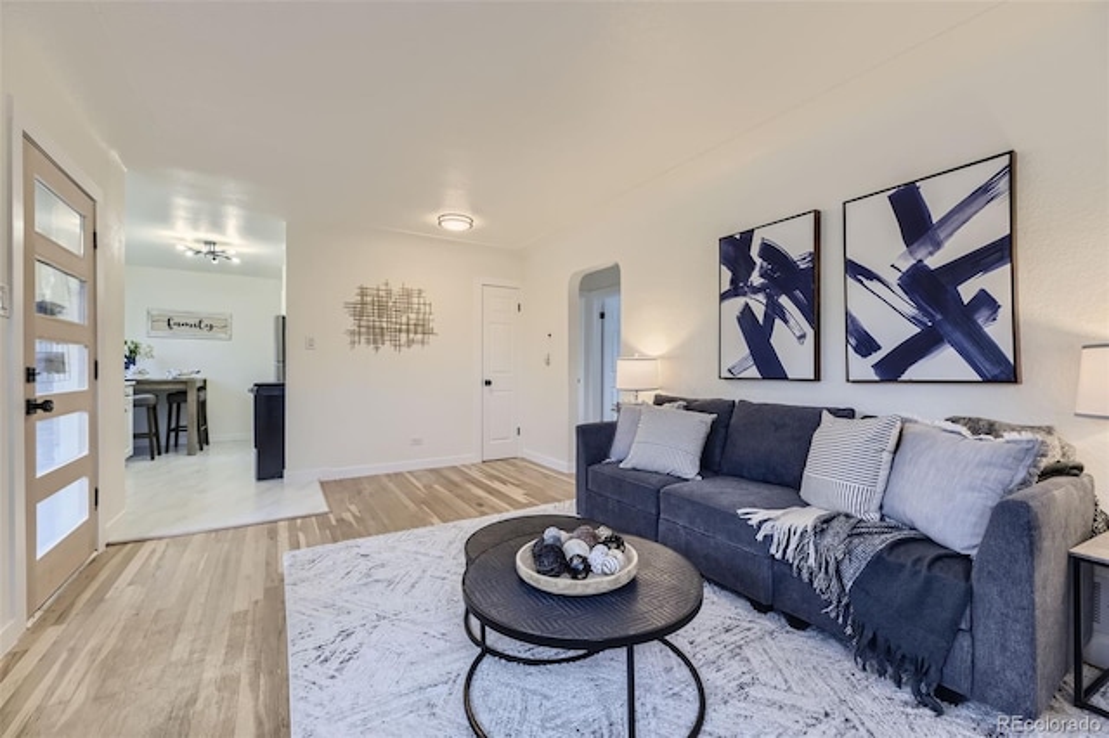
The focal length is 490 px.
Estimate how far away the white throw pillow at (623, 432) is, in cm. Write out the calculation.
Edge pixels: (632, 403), (618, 462)
Real size: about 39.5 cm
Apparent size = sqrt((632 - 618)^2 + (462 - 403)^2) = 61 px
Depth = focal length * real size / apparent size = 490 * 39.5 / 61 = 317.3 cm
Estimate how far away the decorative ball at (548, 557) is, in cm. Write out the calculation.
Edge pixels: (543, 540), (543, 575)
Real size: about 10.8 cm
Apparent size = 575 - 540 = 35 px
Depth = focal length * real size / apparent size = 490 * 10.8 / 35 = 151.2 cm
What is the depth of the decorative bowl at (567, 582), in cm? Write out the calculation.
Edge pixels: (514, 568), (638, 570)
Real size: about 36.3 cm
Apparent size = sqrt((638 - 514)^2 + (570 - 568)^2) = 124 px
Depth = focal length * real size / apparent size = 490 * 36.3 / 124 = 143.4 cm
